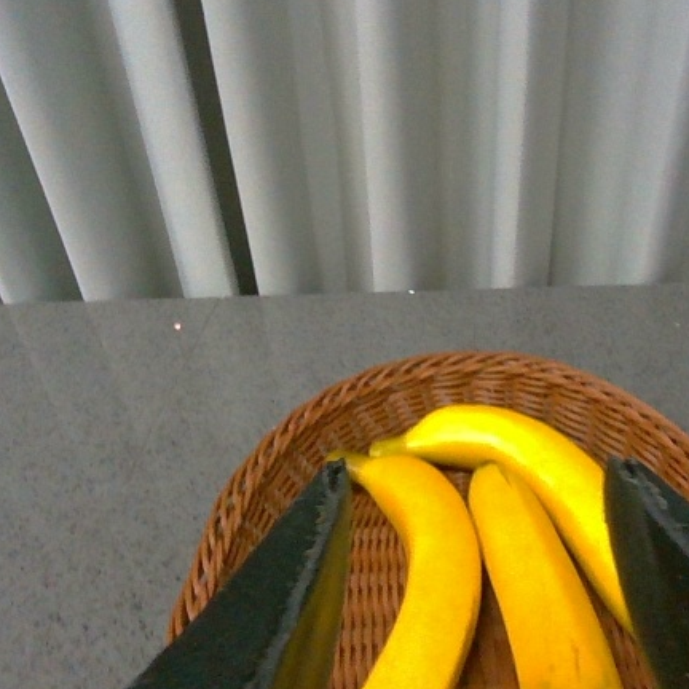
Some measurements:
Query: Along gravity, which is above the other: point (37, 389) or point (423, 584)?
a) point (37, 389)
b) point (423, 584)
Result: b
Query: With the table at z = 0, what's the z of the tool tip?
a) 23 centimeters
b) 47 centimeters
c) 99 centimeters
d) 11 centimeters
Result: a
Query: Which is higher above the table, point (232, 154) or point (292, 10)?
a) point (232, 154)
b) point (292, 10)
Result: b
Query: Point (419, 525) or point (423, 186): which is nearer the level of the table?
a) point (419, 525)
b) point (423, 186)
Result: a
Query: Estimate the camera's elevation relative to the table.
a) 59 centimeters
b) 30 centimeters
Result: b
